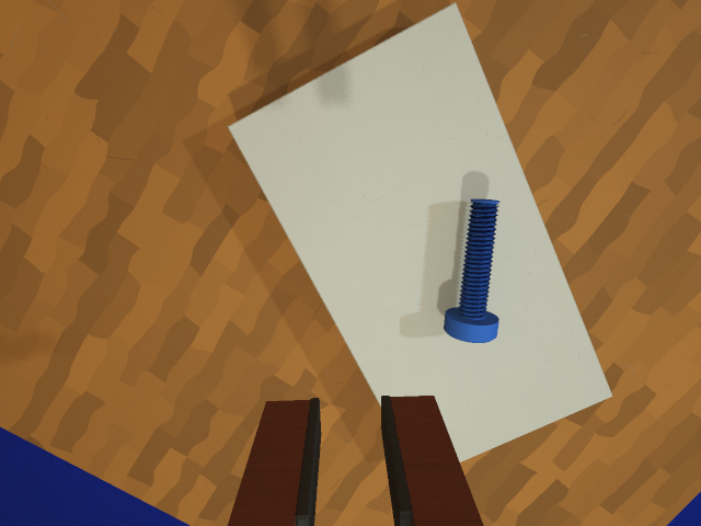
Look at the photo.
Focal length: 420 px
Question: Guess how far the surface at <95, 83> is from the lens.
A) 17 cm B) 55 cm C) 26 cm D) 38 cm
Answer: C

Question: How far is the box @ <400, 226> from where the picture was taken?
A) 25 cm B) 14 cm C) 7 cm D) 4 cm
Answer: A

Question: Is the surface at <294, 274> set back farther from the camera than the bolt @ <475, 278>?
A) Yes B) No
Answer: A

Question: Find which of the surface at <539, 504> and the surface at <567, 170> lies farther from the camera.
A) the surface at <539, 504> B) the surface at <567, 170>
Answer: A

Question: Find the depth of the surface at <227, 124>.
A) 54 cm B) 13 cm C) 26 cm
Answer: C

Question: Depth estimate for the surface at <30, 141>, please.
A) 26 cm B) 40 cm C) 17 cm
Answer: A

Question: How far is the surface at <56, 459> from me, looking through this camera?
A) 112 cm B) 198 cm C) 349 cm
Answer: A

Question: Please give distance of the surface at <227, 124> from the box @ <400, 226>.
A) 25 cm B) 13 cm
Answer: B

